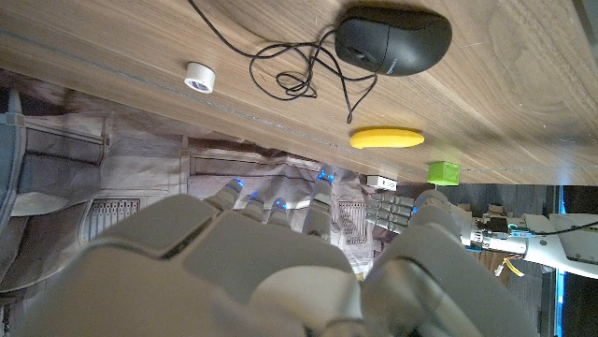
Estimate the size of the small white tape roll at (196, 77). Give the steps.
Actual size: about 4.4 cm
Edges: (197, 91), (202, 64)
Size in pixels = sqrt((202 - 197)^2 + (91 - 64)^2) = 27 px
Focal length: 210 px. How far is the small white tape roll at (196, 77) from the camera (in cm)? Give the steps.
Distance from the camera = focal length * actual size / size in pixels = 210 * 4.4 / 27 = 34.2 cm
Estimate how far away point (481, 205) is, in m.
1.674
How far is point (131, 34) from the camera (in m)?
0.278
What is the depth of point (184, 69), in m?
0.345
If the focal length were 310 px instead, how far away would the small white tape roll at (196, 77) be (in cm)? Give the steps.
Distance from the camera = focal length * actual size / size in pixels = 310 * 4.4 / 27 = 50.5 cm
